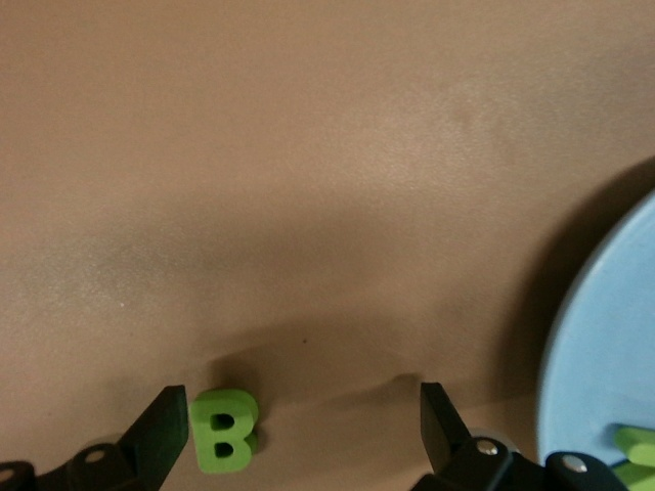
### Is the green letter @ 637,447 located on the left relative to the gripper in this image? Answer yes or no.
no

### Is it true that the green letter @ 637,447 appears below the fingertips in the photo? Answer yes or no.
yes

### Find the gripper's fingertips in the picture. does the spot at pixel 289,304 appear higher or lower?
higher

